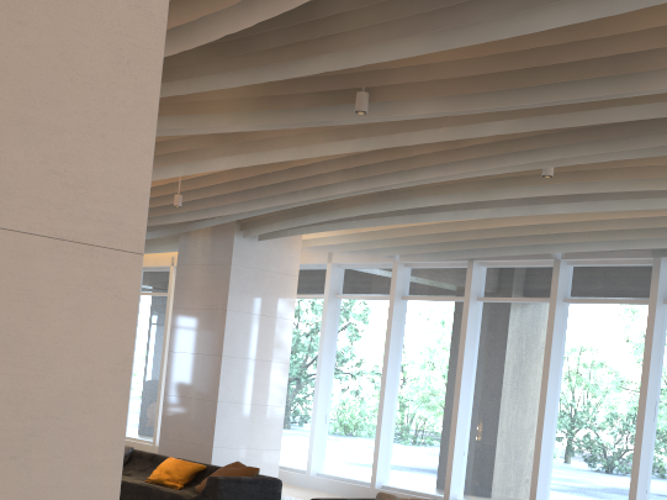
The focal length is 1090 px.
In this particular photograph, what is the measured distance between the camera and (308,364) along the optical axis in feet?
56.9

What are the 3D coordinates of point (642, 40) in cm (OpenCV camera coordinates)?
(172, -115, 641)

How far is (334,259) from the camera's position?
55.7 ft

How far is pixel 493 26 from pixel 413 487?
34.5 ft

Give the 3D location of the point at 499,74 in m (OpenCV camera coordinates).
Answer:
(1.04, -1.08, 7.13)

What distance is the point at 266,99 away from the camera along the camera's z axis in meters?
8.19

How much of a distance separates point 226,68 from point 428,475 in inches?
367

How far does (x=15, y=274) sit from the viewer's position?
85.5 inches

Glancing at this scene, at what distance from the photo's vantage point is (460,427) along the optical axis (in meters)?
14.8

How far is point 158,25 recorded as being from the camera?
95.9 inches

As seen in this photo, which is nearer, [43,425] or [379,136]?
[43,425]

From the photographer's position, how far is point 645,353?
42.7 feet

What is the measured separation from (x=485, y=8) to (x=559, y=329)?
872cm

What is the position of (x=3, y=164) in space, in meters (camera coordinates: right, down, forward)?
(-0.65, -0.17, 2.16)

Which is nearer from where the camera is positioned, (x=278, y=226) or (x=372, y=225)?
(x=372, y=225)

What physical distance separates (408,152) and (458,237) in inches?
194

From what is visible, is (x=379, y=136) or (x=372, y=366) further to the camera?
(x=372, y=366)

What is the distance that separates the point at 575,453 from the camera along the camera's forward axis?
13.7 metres

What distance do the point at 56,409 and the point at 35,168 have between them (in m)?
0.49

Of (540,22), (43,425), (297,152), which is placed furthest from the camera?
(297,152)

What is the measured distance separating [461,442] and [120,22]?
13.1m

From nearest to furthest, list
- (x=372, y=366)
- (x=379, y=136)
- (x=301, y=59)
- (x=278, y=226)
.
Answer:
(x=301, y=59)
(x=379, y=136)
(x=278, y=226)
(x=372, y=366)

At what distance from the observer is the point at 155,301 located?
2058 cm
